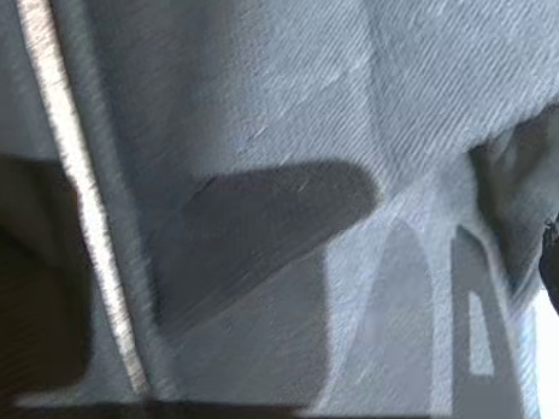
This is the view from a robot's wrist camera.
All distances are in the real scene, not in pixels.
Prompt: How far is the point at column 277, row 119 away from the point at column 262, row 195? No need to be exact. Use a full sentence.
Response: Measured point to point, the point at column 277, row 119 and the point at column 262, row 195 are 10 mm apart.

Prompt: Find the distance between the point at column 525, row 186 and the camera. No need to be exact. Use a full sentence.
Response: The point at column 525, row 186 sits 116 mm from the camera.

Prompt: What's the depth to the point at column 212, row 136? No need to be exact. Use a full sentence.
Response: The estimated depth of the point at column 212, row 136 from the camera is 102 mm.

